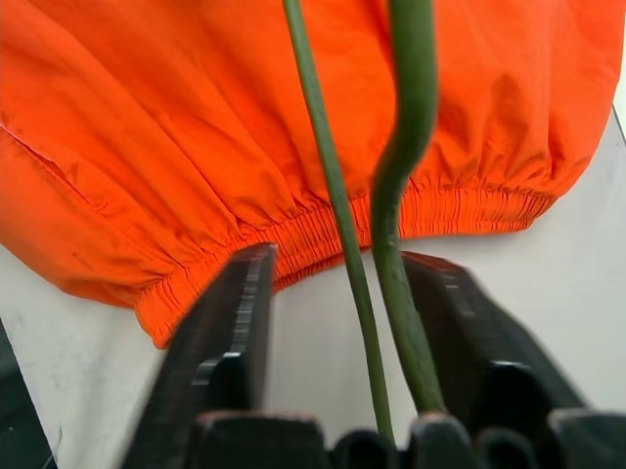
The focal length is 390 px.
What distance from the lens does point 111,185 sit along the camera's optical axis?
0.142 meters

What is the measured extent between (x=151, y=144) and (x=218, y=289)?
0.297ft

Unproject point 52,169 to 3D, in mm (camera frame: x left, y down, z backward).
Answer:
(92, -23, -138)

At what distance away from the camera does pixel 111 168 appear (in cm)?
14.2

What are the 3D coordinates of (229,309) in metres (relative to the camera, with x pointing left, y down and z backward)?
(0.014, 0.013, -0.067)

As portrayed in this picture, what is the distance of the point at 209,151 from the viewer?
14.4 cm

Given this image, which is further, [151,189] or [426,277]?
[151,189]

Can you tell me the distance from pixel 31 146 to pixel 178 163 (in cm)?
5.2

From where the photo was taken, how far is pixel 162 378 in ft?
0.198

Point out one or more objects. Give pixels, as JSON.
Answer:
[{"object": "waistband", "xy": [323, 230]}]

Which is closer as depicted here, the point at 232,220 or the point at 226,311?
the point at 226,311

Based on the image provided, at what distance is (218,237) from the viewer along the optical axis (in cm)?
14.5

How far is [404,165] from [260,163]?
3.29 inches

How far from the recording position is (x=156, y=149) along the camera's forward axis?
141 millimetres

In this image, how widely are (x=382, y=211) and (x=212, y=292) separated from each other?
0.036 metres

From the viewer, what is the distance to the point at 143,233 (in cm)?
14.4

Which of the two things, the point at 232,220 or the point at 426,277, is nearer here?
the point at 426,277

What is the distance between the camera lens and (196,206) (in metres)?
0.143
